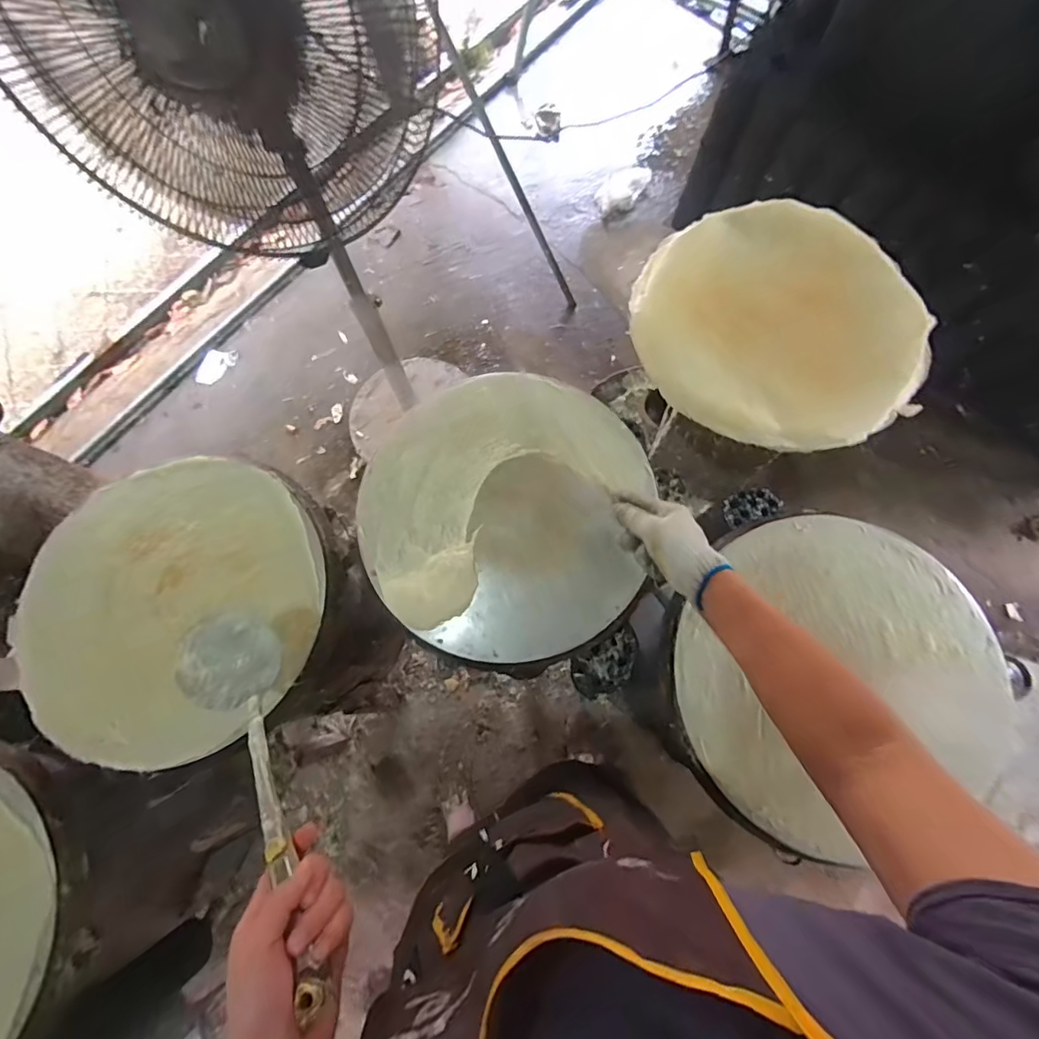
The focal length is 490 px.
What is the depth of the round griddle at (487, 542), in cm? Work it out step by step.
Edges: (508, 371), (508, 674)
True size ~ 40.0 cm
Apparent size = 674 - 371 = 303 px
Distance from the camera = focal length * true size / apparent size = 490 * 40.0 / 303 = 64.7 cm
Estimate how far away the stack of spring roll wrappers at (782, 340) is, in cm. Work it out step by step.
Edges: (629, 325), (935, 325)
True size ~ 41.8 cm
Apparent size = 935 - 629 = 306 px
Distance from the camera = focal length * true size / apparent size = 490 * 41.8 / 306 = 66.9 cm
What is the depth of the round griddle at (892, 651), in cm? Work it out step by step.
Edges: (843, 516), (843, 867)
True size ~ 42.1 cm
Apparent size = 867 - 516 = 351 px
Distance from the camera = focal length * true size / apparent size = 490 * 42.1 / 351 = 58.8 cm
